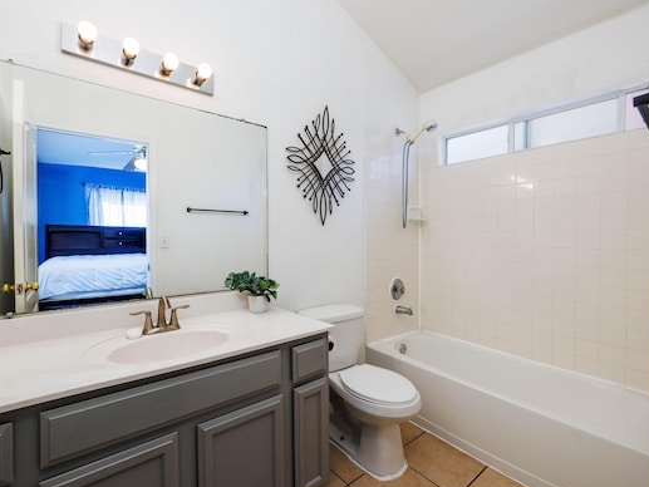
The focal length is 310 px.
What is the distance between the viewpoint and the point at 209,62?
1564mm

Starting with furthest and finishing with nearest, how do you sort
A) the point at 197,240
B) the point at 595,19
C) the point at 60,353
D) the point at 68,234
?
the point at 595,19
the point at 197,240
the point at 68,234
the point at 60,353

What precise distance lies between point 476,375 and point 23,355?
104 inches

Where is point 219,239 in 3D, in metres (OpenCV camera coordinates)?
(-0.58, -0.02, 1.63)

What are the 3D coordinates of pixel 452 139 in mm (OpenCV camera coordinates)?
(1055, -868, 2697)

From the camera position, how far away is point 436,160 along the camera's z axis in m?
2.71

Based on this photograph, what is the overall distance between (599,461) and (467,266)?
51.9 inches

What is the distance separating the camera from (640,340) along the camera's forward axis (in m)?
1.85

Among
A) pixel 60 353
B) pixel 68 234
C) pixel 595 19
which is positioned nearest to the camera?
pixel 60 353

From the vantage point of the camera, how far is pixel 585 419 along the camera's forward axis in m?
1.93

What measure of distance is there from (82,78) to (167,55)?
0.37 meters

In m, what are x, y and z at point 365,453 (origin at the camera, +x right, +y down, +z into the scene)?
(0.22, 1.15, 1.71)

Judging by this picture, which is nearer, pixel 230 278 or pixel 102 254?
pixel 102 254

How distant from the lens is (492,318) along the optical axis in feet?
7.87

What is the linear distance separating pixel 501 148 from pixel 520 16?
808 mm

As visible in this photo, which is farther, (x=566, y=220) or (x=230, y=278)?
(x=566, y=220)

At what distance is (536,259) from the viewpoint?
2201 millimetres

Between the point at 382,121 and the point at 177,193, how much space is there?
5.43ft

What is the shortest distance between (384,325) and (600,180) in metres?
1.61

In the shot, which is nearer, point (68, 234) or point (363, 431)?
point (68, 234)

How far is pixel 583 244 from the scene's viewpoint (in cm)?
203

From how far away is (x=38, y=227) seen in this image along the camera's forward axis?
1.11 meters

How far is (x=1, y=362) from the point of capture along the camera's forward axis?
2.90 ft
